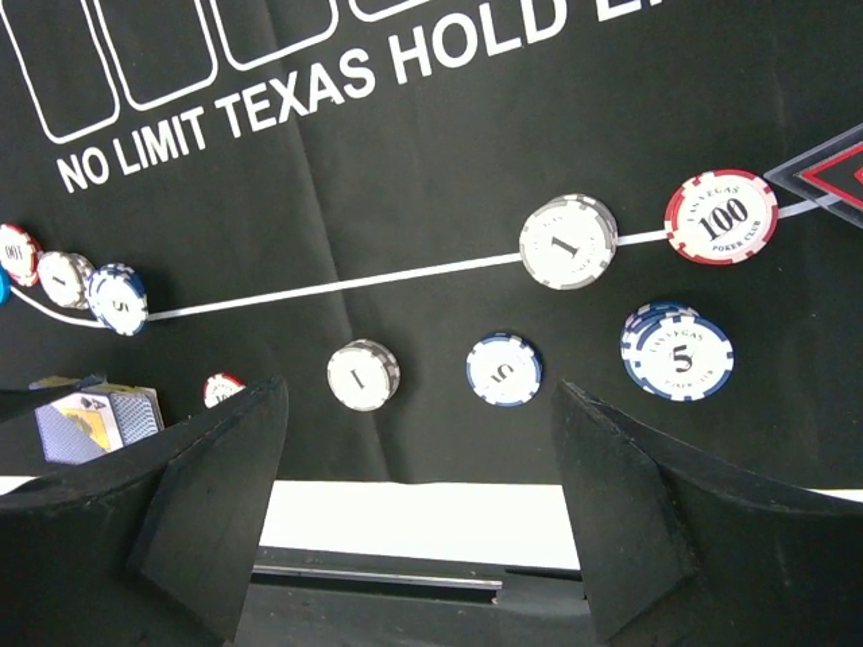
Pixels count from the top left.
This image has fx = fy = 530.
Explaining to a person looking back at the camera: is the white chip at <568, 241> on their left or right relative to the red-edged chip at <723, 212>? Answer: right
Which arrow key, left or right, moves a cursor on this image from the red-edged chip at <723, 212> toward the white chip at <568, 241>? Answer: left
